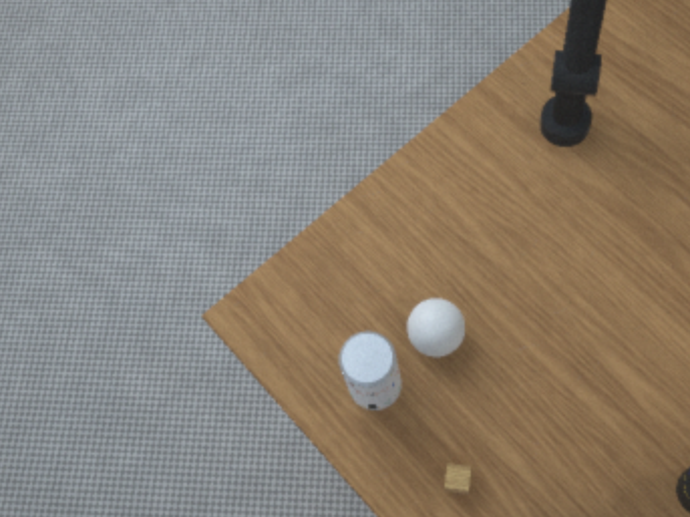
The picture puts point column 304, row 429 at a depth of 118 centimetres.
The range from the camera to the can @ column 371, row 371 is 108 centimetres.
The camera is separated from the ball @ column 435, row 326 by 114 centimetres.
